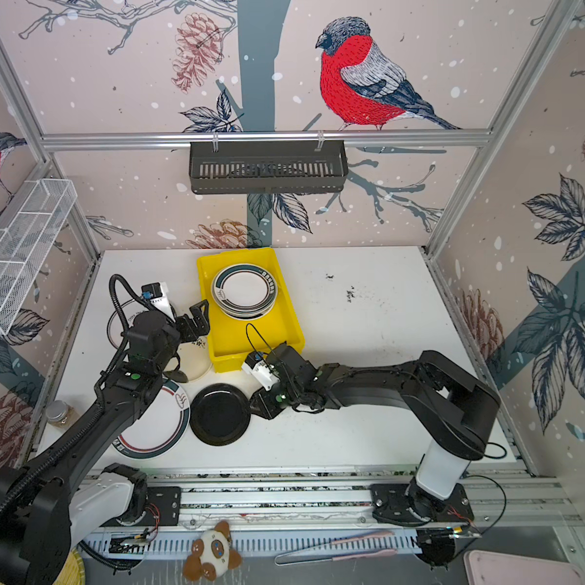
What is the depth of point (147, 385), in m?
0.60
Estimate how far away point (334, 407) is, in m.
0.67
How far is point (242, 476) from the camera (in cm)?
80.6
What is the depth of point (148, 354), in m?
0.62
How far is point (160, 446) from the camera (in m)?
0.82
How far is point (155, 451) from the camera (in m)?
0.81
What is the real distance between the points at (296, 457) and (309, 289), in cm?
51.1
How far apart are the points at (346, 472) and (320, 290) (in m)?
0.52
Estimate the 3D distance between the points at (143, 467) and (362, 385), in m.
0.54
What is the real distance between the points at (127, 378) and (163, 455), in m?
0.29
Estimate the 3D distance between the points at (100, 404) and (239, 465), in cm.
40.5
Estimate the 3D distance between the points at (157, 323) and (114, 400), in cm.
14.5
